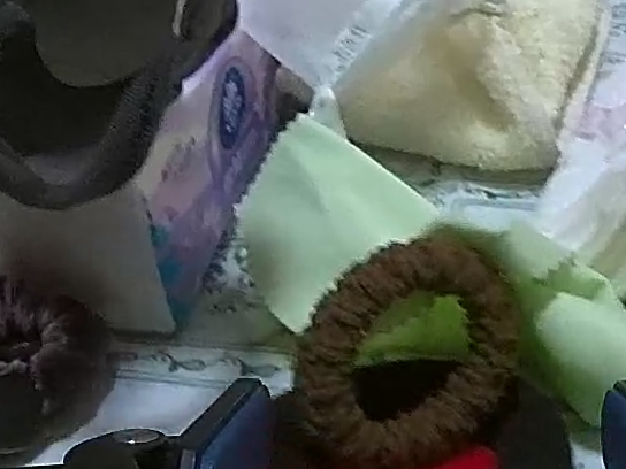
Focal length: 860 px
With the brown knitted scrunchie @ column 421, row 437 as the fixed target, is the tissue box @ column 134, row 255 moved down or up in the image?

down

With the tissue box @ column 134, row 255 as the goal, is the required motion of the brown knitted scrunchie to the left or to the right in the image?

left

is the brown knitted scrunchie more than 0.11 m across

No

